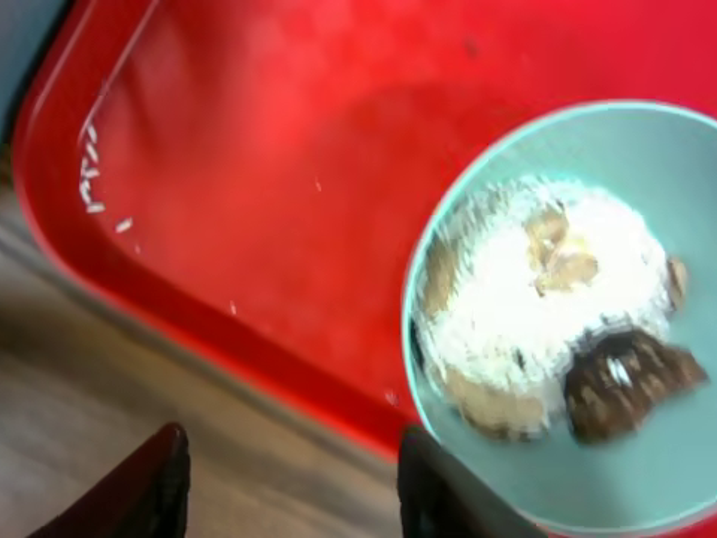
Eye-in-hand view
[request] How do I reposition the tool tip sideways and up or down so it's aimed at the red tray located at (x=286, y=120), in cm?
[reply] Move 0.3 centimeters to the left and 4.7 centimeters up.
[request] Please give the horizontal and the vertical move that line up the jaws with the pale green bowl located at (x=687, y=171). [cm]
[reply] Approximately 13.3 centimeters to the right and 3.4 centimeters up.
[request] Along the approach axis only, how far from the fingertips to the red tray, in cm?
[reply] 11.1 centimeters along the approach axis.
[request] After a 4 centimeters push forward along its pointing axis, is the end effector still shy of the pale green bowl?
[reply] yes
